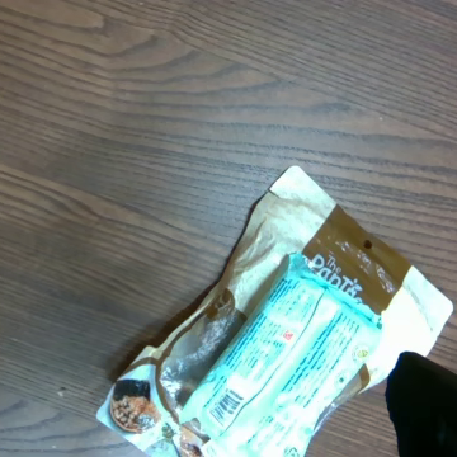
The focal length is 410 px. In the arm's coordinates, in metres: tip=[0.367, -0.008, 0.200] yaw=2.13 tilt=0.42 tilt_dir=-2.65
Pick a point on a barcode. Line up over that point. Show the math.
Barcode: at (226, 406)
Spot straight below the gripper: (158, 265)
Offset right in the picture ≈ 0.042 m
Offset up in the picture ≈ -0.082 m
Picture right, in the arm's axes = (cos(yaw), sin(yaw)) = (cos(2.13), sin(2.13)) = (-0.531, 0.848)
Picture up, in the arm's axes = (-sin(yaw), cos(yaw)) = (-0.848, -0.531)
Move = offset right × picture right + offset up × picture up = 0.042 × (-0.531, 0.848) + (-0.082) × (-0.848, -0.531) = (0.047, 0.079) m
New position = tip + move = (0.367, -0.008) + (0.047, 0.079) = (0.414, 0.071) m
Distance to move = √(0.047² + 0.079²) = 0.092 m
Lined up before the move (within 0.02 m)? 0.092 ≥ 0.02, so no
